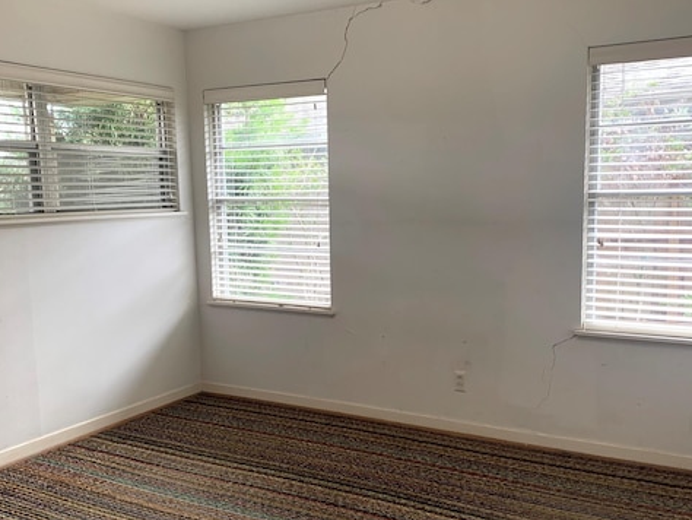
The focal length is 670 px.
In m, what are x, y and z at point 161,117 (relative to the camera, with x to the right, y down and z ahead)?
(-1.21, -0.93, 4.42)

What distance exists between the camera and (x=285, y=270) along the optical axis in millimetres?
4382

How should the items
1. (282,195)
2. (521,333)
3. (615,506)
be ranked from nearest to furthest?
(615,506) < (521,333) < (282,195)

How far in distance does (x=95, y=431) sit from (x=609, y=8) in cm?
365

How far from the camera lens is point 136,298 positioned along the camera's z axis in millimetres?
4254

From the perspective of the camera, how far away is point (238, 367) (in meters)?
4.61

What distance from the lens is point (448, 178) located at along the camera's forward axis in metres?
3.75

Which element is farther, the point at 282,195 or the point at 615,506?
the point at 282,195

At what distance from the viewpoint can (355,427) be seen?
4016mm

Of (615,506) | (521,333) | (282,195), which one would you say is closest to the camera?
(615,506)

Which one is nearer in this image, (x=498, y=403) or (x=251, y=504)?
(x=251, y=504)

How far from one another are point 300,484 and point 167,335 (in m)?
1.69

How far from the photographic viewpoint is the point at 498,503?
119 inches

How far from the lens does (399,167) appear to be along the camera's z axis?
3892 mm

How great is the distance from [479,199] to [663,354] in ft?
3.97

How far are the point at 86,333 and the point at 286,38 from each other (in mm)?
2150

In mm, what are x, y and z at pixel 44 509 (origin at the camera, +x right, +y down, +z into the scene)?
(-1373, 1134, 3028)

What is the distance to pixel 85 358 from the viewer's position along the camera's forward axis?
13.0ft

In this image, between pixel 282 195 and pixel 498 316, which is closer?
pixel 498 316

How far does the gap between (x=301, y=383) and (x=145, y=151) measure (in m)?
1.79

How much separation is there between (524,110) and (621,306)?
3.67 feet

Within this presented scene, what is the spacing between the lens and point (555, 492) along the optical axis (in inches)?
122

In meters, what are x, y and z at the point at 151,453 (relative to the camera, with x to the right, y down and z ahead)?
(-1.07, 1.07, 3.68)
